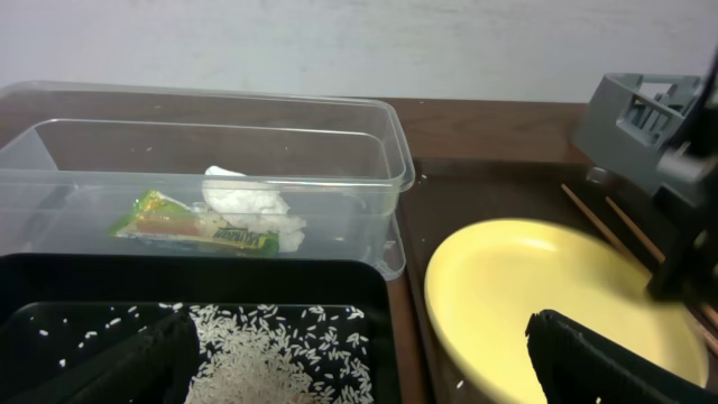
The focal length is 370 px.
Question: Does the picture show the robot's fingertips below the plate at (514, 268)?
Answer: yes

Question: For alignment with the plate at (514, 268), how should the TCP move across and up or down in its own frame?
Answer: 13.5 centimetres to the right and 12.1 centimetres down

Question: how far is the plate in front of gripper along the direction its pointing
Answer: 19.2 centimetres

